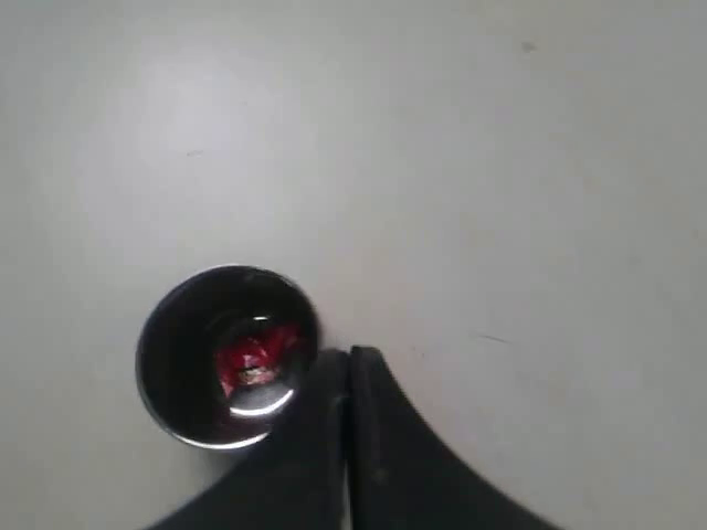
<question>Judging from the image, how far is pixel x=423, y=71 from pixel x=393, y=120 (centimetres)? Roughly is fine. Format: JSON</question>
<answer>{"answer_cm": 4}</answer>
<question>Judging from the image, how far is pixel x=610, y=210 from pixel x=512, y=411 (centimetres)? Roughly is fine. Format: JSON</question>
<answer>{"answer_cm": 12}</answer>
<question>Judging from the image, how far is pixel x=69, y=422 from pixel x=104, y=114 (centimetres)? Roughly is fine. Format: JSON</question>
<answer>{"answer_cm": 16}</answer>
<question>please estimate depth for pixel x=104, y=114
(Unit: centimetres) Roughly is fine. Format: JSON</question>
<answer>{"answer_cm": 31}</answer>
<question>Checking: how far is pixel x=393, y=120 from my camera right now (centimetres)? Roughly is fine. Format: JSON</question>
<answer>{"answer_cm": 31}</answer>
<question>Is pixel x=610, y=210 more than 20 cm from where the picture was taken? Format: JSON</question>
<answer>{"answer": true}</answer>
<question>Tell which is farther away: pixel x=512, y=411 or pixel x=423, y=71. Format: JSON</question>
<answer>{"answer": "pixel x=423, y=71"}</answer>
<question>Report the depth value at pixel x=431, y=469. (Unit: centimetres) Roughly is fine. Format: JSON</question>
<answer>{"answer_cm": 7}</answer>
